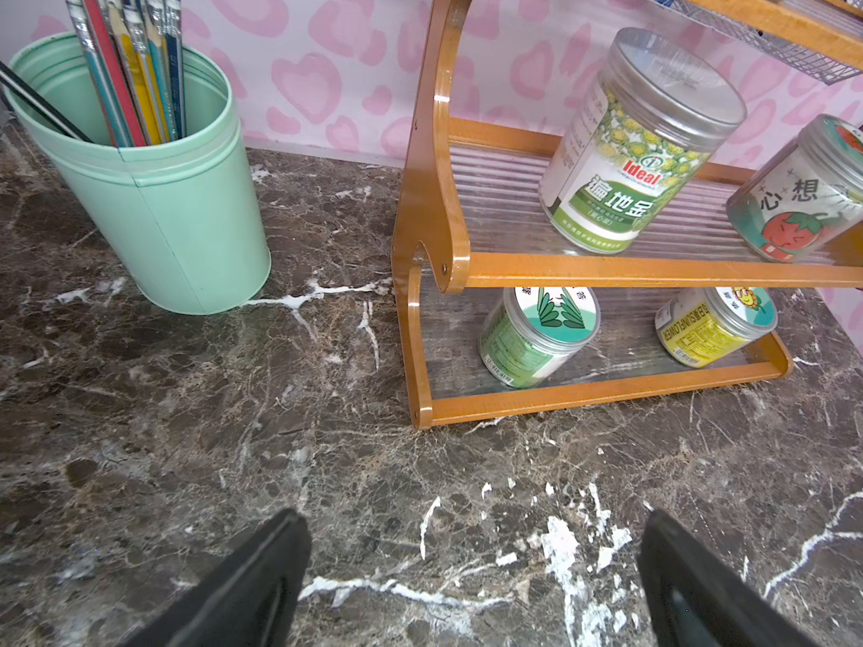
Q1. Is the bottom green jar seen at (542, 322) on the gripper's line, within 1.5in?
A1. no

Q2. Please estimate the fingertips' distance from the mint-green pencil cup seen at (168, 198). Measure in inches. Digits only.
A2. 9.8

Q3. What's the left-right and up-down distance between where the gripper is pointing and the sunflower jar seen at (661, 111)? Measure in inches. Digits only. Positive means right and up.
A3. [3.8, 3.7]

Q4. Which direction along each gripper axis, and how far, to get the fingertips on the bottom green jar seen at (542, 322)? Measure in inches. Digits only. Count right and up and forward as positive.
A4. [2.2, -1.6, 7.6]

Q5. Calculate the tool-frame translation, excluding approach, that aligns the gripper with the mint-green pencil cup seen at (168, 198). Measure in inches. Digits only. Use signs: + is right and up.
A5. [-7.2, 2.1]

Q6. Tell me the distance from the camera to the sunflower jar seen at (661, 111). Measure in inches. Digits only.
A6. 7.3

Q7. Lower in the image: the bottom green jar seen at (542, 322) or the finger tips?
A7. the finger tips

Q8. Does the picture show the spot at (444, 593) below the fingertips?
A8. yes

